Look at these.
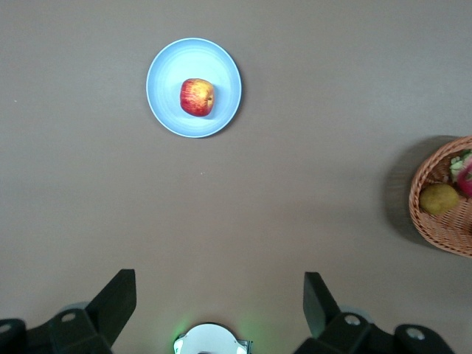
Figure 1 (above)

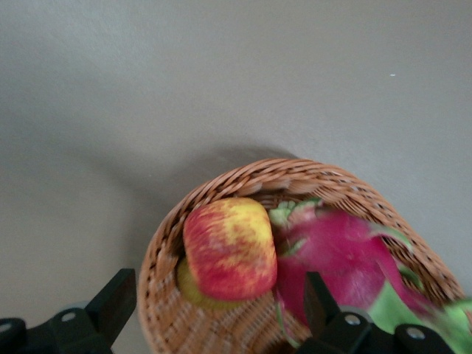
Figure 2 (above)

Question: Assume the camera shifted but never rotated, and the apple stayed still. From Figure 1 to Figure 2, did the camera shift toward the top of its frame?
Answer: yes

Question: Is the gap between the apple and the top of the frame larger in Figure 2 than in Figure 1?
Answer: yes

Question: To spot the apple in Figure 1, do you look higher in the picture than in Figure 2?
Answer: yes

